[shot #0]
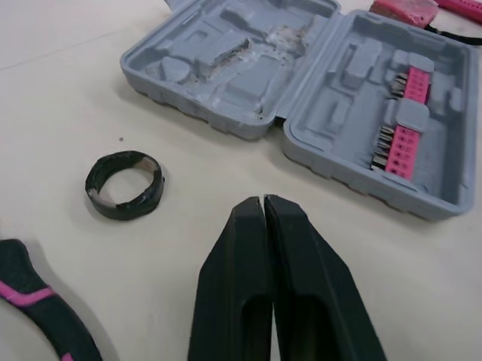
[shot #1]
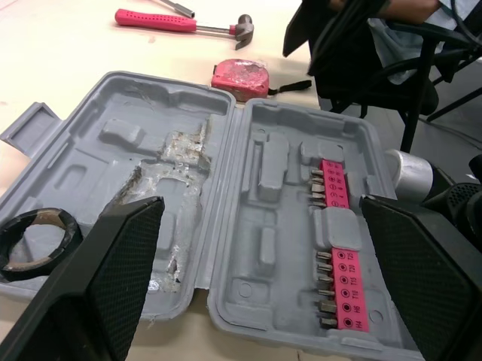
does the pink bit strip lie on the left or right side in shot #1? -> Right
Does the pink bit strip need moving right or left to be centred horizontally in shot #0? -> Right
